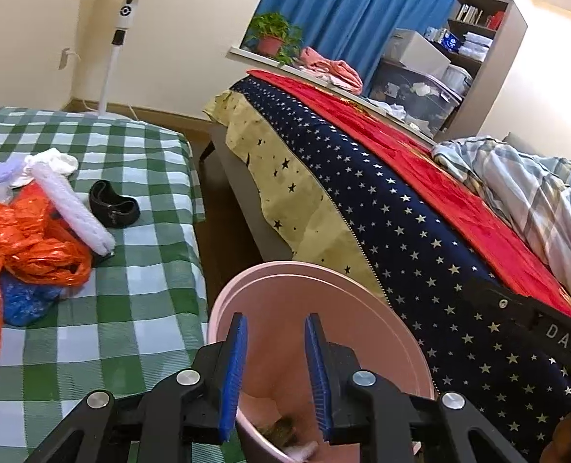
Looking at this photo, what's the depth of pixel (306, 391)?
427 millimeters
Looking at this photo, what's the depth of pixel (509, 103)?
2036 millimeters
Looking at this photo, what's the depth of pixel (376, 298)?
363 millimeters
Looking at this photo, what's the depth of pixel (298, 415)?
433 millimeters
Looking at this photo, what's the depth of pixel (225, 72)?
1390 millimeters
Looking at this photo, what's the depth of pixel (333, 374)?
82 millimeters
